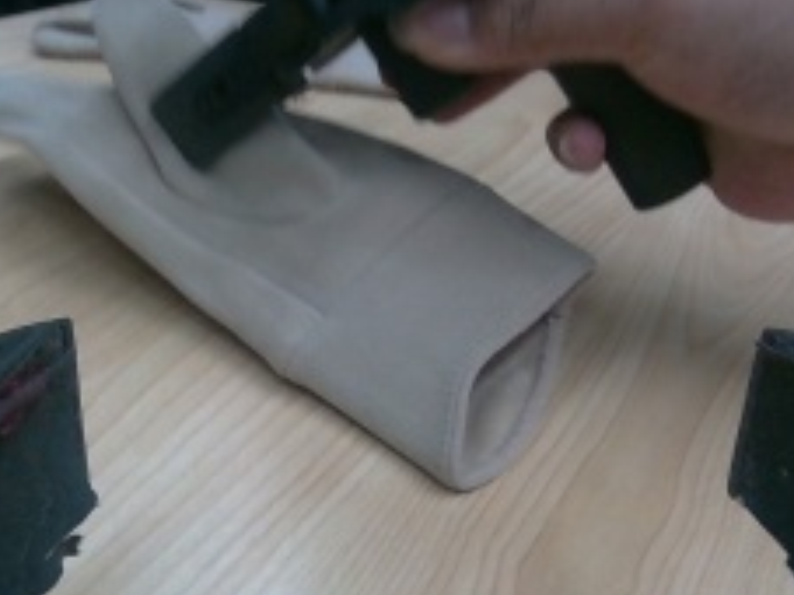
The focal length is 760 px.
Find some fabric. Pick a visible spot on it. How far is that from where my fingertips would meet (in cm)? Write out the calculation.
Where the fingertips would meet: at (404, 387), depth ≈ 11.4 cm
Fabric: at (362, 260), depth ≈ 20.4 cm
Forward = object depth - fingertip depth = 20.4 - 11.4 = 9.0 cm
Right of the fingertips ≈ -0.4 cm
Down from the fingertips ≈ -2.8 cm
Straight-line distance = √(forward² + right² + down²) = √(9.0² + (-0.4)² + (-2.8)²) = 9.4 cm
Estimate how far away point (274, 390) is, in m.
0.207
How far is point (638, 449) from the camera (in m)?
0.194
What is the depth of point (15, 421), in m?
0.078
